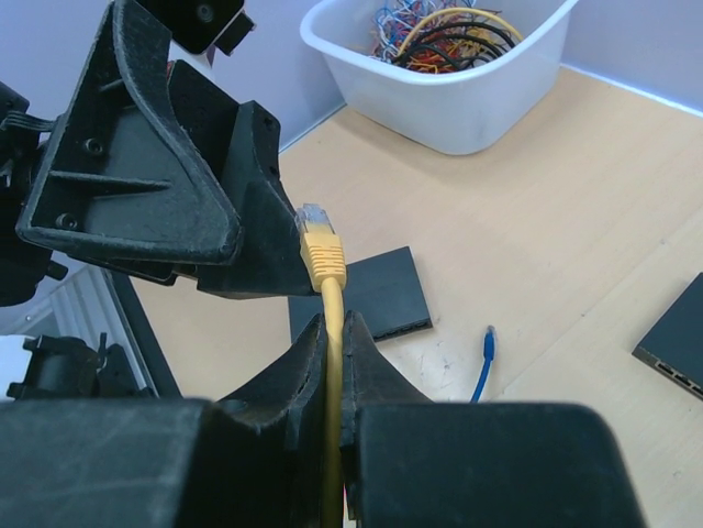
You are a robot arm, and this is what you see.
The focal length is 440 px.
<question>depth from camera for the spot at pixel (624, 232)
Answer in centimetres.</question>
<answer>Approx. 47.0 cm</answer>
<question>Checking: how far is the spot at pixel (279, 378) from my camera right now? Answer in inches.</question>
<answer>Approx. 3.5 in</answer>
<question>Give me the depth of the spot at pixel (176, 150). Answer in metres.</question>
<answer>Approx. 0.139 m</answer>
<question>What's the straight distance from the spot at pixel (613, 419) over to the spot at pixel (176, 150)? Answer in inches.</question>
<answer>Approx. 16.3 in</answer>
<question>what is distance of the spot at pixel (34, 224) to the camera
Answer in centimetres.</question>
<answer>Approx. 14.5 cm</answer>
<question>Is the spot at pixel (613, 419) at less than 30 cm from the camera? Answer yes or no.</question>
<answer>No</answer>
